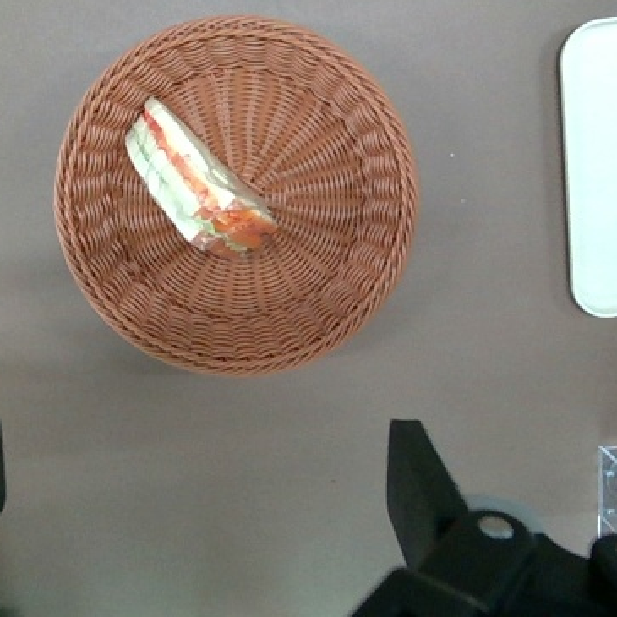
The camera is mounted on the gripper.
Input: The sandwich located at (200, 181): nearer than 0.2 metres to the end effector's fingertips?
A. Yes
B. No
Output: B.
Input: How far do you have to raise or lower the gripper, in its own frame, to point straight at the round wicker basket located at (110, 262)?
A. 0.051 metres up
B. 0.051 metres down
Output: B.
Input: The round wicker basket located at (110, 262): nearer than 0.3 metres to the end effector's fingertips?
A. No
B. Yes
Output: A.
